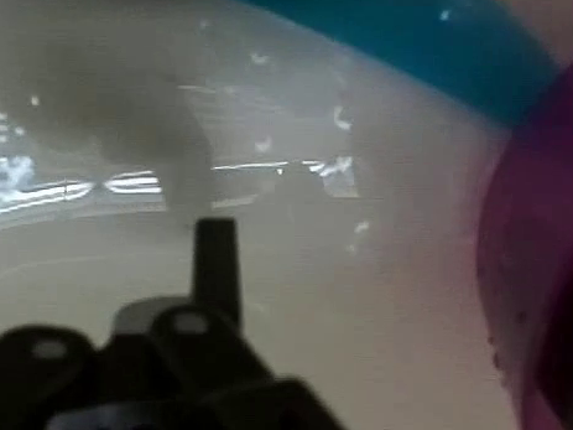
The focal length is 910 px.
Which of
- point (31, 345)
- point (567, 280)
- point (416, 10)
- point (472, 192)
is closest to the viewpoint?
point (31, 345)

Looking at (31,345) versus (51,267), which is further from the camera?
(51,267)

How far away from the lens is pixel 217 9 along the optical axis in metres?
0.16

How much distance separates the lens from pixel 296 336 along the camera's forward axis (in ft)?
0.66

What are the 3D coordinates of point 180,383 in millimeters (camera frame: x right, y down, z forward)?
(-13, 21, 111)

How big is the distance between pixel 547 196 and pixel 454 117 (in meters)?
0.03

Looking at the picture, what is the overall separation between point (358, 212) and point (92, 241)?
5.5 cm

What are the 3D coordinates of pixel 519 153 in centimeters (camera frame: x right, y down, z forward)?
(4.5, -1.2, 18.3)

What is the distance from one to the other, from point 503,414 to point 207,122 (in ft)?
0.35

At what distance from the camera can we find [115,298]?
18.6cm

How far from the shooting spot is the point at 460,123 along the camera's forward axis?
184 millimetres

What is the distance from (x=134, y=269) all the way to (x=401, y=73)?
0.07 meters

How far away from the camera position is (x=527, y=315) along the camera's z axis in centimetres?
16.1

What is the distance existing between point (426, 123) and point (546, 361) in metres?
0.05

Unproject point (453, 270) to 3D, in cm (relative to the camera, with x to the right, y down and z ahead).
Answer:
(3.6, 1.2, 20.1)

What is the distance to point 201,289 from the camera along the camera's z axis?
0.454 ft

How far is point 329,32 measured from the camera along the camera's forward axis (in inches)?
6.59

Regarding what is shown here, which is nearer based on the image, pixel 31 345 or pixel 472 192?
pixel 31 345

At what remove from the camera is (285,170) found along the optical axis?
0.592 feet

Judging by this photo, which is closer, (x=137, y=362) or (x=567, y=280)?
(x=137, y=362)

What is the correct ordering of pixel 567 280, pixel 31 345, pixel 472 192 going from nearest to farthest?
pixel 31 345 → pixel 567 280 → pixel 472 192

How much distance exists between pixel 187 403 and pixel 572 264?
0.07m

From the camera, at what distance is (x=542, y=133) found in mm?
178
